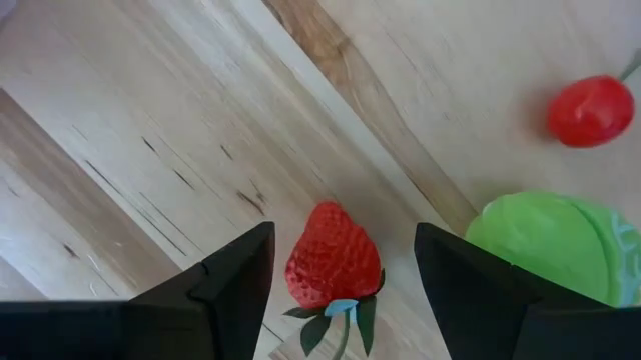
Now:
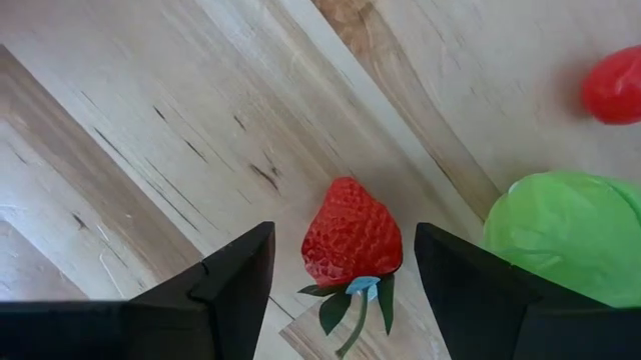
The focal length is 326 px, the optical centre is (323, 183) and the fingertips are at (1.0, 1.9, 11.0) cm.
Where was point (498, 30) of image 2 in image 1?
[467, 61]
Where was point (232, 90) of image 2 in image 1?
[219, 122]
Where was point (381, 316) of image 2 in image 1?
[359, 338]
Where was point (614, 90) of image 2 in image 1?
[575, 117]
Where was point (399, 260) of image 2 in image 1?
[377, 282]
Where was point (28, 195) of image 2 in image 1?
[19, 227]
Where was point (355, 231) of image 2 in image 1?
[333, 256]
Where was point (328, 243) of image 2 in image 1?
[308, 267]
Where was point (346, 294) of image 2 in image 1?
[324, 316]
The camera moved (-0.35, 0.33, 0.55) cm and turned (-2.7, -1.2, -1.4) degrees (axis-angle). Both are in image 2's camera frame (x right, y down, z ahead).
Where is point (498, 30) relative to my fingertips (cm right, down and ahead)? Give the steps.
Match in image 1: (467, 61)
Lens distortion: small
Corrected for the turn = (467, 61) rotated by (2.7, 1.2, 1.4) degrees = (481, 46)
Disparity in x = 481 - 498 = -17 px
Pixels from centre = 481 - 323 = 158 px
Depth = (focal length * move right - pixels from centre * move ahead) / disparity = (326 * (-0.35) - 158 * 0.55) / (-17) = (-114.1 - 86.9) / (-17) = -201 / (-17) = 11.8 cm
Right of the camera = (x - centre x) * depth / focal length = (498 - 323) * 11.8 / 326 = 6.3 cm
Down from the camera = (y - centre y) * depth / focal length = (30 - 183) * 11.8 / 326 = -5.5 cm
From the fingertips = (right, down, depth) - fingertips = (6.3, -5.5, 11.8) - (1.0, 1.9, 11.0) = (5.3, -7.4, 0.8) cm
Between the fingers? no
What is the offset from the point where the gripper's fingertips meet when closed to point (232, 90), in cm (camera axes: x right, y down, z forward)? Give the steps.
Match in image 1: (219, 122)
Lens distortion: small
Corrected for the turn = (219, 122) rotated by (2.7, 1.2, 1.4) degrees = (227, 104)
Disparity in y = 104 - 90 = 14 px
Pixels from centre = 104 - 183 = -79 px
Depth = (focal length * move down - pixels from centre * move ahead) / disparity = (326 * 0.33 - (-79) * 0.55) / 14 = (107.58 - (-43.45)) / 14 = 151.03 / 14 = 10.8 cm
Right of the camera = (x - centre x) * depth / focal length = (232 - 323) * 10.8 / 326 = -3.0 cm
Down from the camera = (y - centre y) * depth / focal length = (90 - 183) * 10.8 / 326 = -3.1 cm
From the fingertips = (right, down, depth) - fingertips = (-3.0, -3.1, 10.8) - (1.0, 1.9, 11.0) = (-4.0, -5.0, -0.2) cm
Between the fingers? no
